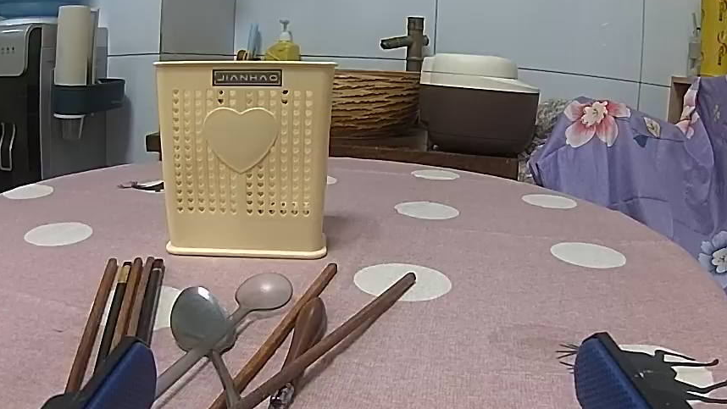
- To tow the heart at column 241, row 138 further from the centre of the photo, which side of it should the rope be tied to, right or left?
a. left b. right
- a
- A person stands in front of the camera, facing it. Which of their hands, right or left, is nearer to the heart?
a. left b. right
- b
